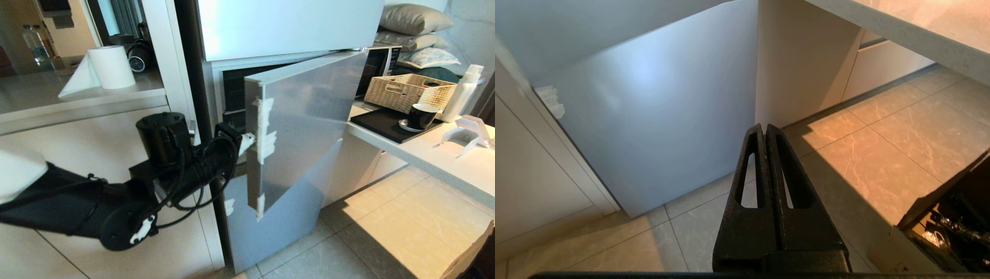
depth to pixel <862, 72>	134 cm
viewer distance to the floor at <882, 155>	128 cm
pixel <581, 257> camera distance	97 cm
